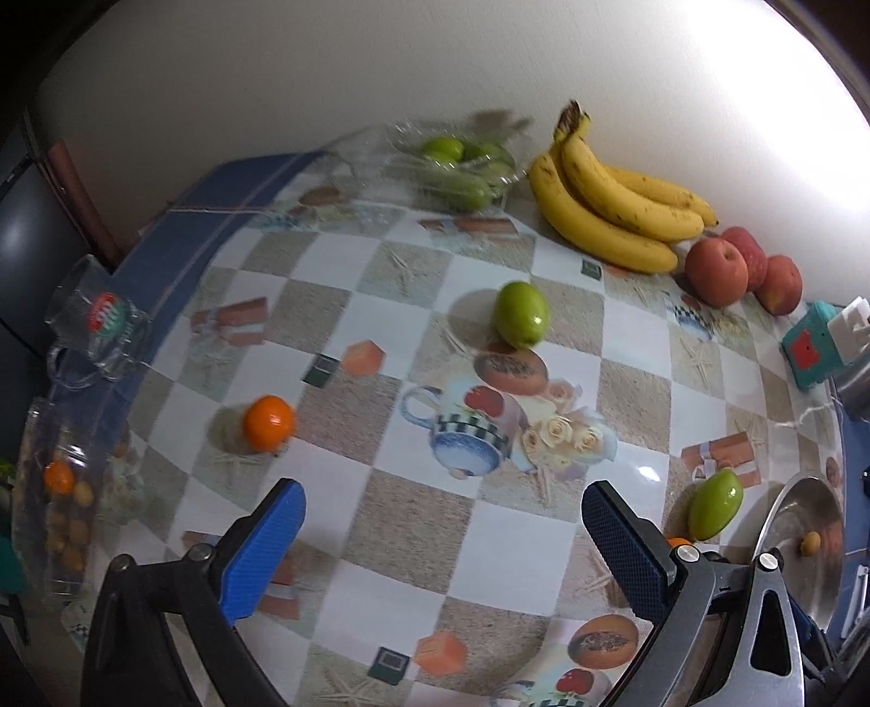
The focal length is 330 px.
1. Seen from the camera, which direction should I sweep my arm to get from the orange located at x=270, y=421 over to the green apple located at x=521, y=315: right or left?
Right.
2. If the green apple rolls and bumps the orange located at x=270, y=421, does the orange located at x=270, y=421 get pushed left or right as the camera sees it?
Left.
